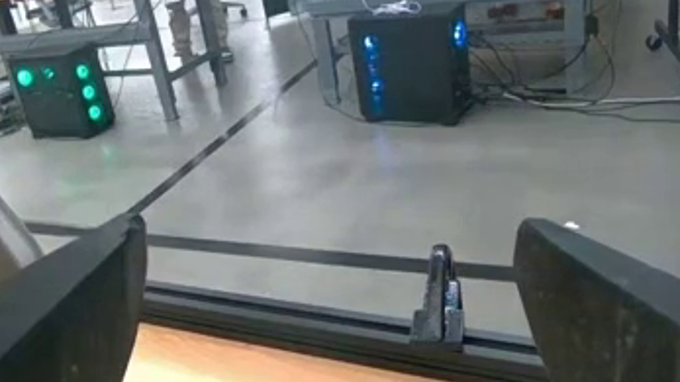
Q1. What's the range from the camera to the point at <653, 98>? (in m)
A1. Around 2.673 meters.

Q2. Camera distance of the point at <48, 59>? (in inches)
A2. Around 118.1 inches.

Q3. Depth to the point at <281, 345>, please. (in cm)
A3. Around 37.9 centimeters.

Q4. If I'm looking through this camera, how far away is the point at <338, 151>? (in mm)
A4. Around 2637 millimeters.

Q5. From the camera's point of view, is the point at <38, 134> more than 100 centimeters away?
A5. Yes.

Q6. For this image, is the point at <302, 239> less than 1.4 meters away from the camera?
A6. No.

